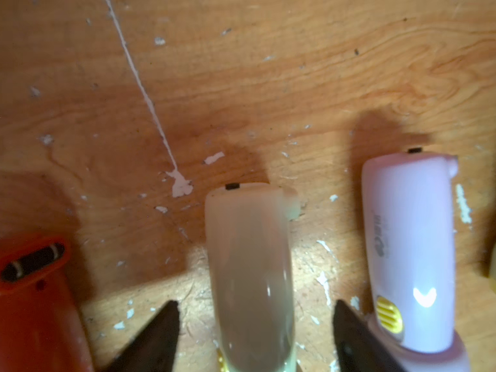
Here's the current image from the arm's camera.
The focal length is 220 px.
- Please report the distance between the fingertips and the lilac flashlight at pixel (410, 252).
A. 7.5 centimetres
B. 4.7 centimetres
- A
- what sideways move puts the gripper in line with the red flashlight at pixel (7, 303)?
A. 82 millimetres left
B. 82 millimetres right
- A
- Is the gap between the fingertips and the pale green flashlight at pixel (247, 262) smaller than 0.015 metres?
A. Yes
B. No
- B
